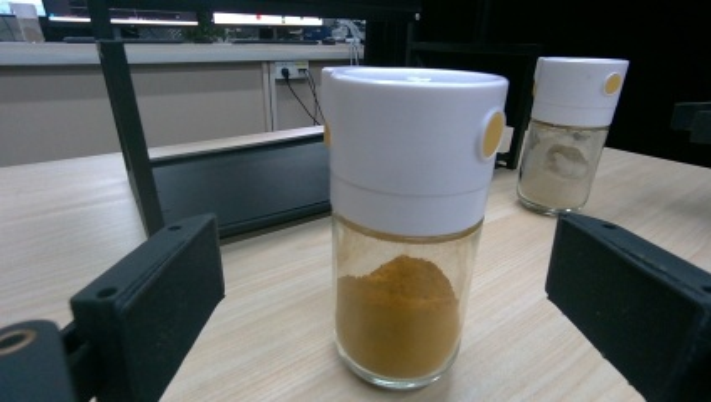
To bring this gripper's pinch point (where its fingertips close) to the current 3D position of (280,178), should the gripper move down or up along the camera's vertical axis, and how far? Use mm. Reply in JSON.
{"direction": "up", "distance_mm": 37}

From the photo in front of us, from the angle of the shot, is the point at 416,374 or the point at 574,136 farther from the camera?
the point at 574,136

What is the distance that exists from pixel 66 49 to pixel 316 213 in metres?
1.40

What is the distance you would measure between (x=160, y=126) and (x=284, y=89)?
574mm

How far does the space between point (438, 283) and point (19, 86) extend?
5.249 ft

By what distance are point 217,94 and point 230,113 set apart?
0.326 feet

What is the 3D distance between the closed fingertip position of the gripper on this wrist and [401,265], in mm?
31

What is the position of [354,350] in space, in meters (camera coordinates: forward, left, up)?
(0.170, 0.000, -0.070)

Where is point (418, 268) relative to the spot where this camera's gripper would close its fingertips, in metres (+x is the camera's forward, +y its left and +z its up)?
(0.026, -0.014, -0.018)

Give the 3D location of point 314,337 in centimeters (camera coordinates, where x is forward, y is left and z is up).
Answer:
(21.2, 2.4, -7.9)

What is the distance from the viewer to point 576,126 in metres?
0.29

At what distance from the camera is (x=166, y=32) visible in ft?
5.65

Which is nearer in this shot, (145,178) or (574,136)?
(145,178)

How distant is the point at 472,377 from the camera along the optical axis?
0.18m

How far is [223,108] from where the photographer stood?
1615 mm

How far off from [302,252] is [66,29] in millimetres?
1922

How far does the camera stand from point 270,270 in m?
0.27

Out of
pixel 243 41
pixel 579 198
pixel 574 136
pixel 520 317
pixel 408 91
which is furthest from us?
pixel 243 41

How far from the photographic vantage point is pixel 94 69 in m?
1.29

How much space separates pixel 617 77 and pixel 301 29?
1930 millimetres

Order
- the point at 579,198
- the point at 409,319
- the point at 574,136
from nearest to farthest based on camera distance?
the point at 409,319 → the point at 574,136 → the point at 579,198

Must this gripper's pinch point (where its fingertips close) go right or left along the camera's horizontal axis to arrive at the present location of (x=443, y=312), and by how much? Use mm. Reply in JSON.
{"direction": "right", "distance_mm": 28}

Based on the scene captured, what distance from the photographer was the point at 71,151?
4.406ft

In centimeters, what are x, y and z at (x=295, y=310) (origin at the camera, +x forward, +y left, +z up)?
(23.4, 3.8, -7.0)

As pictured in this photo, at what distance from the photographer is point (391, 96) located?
0.370 feet

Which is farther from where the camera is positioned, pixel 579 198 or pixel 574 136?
pixel 579 198

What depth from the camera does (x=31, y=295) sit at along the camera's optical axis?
0.827ft
